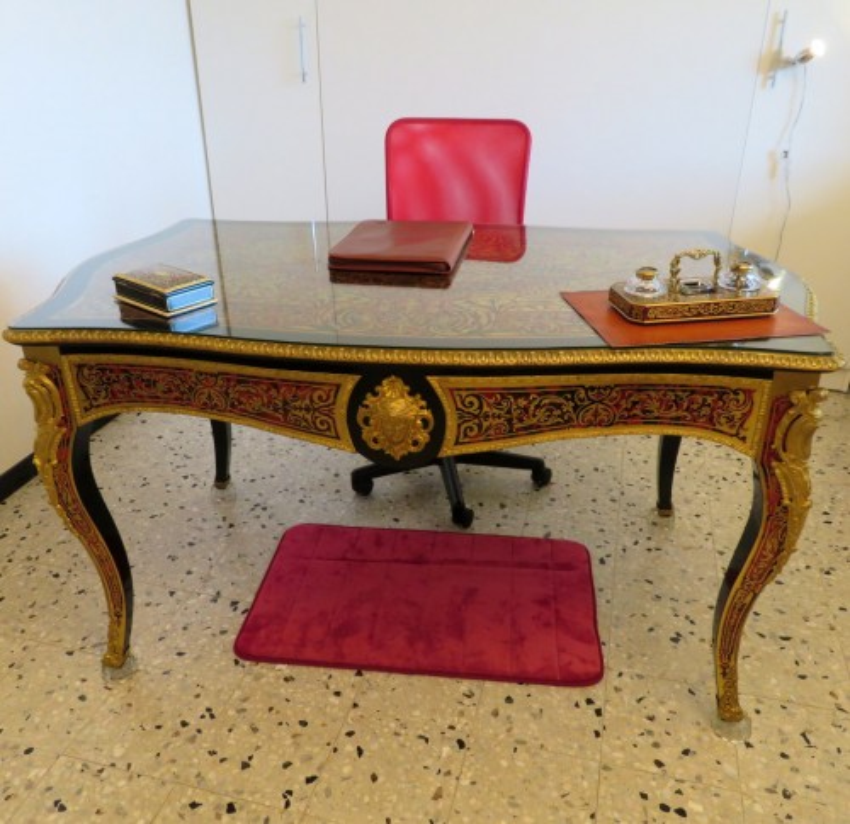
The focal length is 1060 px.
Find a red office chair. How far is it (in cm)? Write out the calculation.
Location: (458, 192)
Endpoints: (458, 121), (461, 525)
Size in the image = √((461 − 458)² + (525 − 121)²) = 404 px
True size ≈ 111.2 cm
Distance = focal length × true size / size in the image = 1060 × 111.2 / 404 = 291.8 cm
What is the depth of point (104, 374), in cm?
206.1
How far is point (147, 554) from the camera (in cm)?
271.3
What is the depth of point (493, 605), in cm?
251.3
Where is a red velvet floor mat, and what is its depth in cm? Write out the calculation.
Location: (429, 605)
Endpoints: (255, 598), (595, 615)
Size in the image = √((595 − 255)² + (615 − 598)²) = 340 px
True size ≈ 81.1 cm
Distance = focal length × true size / size in the image = 1060 × 81.1 / 340 = 252.8 cm
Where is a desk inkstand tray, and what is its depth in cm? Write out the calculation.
Location: (694, 293)
Endpoints: (609, 296), (776, 291)
Size in the image = √((776 − 609)² + (296 − 291)²) = 167 px
True size ≈ 31.2 cm
Distance = focal length × true size / size in the image = 1060 × 31.2 / 167 = 198.0 cm
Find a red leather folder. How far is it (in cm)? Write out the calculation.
Location: (402, 247)
Endpoints: (328, 253), (468, 242)
Size in the image = √((468 − 328)² + (253 − 242)²) = 140 px
True size ≈ 30.5 cm
Distance = focal length × true size / size in the image = 1060 × 30.5 / 140 = 230.9 cm
